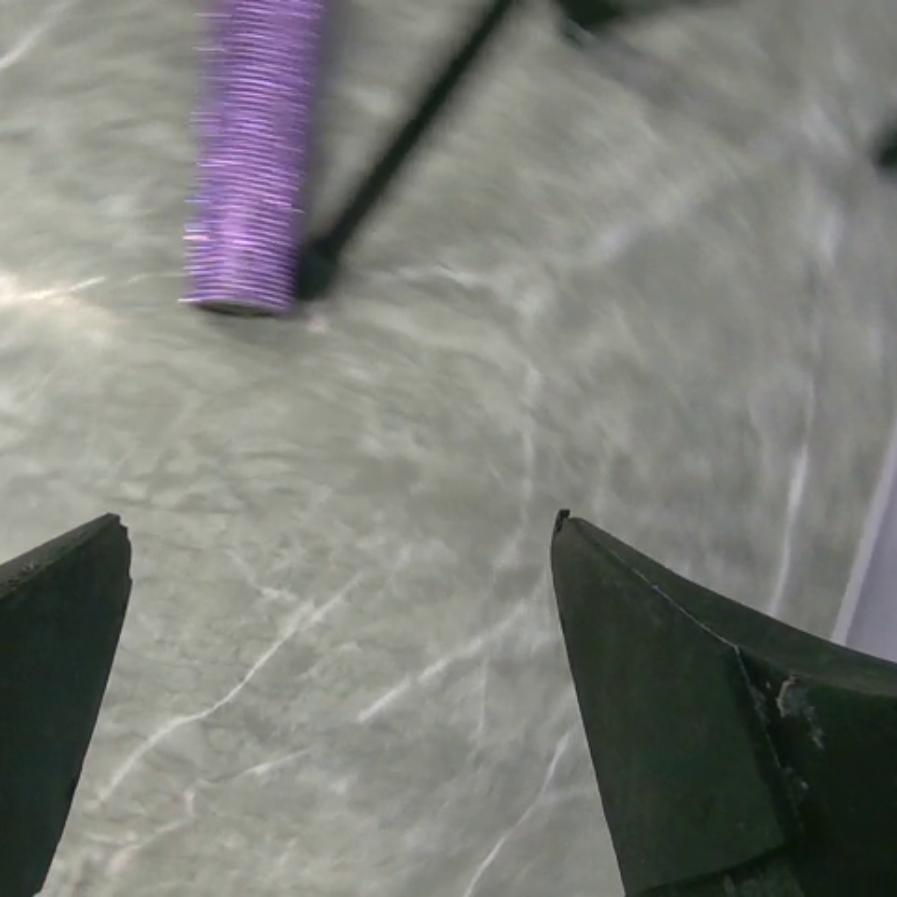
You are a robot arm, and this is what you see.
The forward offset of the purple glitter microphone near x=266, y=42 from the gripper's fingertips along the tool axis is 19 centimetres.
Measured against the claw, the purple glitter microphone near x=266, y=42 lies left.
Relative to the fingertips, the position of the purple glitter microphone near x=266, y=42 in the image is higher.
